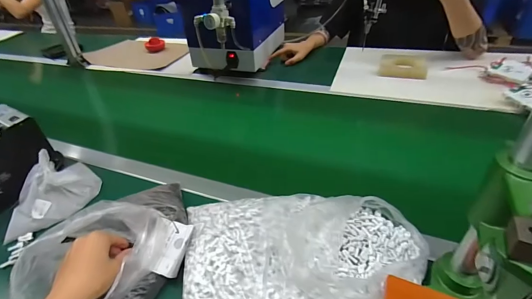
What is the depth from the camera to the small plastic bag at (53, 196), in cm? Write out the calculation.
Edges: (43, 149), (5, 244)
True size parallel to the image plane ≈ 19.9 cm
Size in the image = √((43 - 5)² + (244 - 149)²) = 102 px
Focal length ≈ 290 px
Depth = focal length · true size / size in the image = 290 · 19.9 / 102 = 56.6 cm
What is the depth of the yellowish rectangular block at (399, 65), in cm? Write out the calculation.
Edges: (379, 64), (427, 68)
True size parallel to the image plane ≈ 15.4 cm
Size in the image = √((427 - 379)² + (68 - 64)²) = 48 px
Depth = focal length · true size / size in the image = 290 · 15.4 / 48 = 93.0 cm
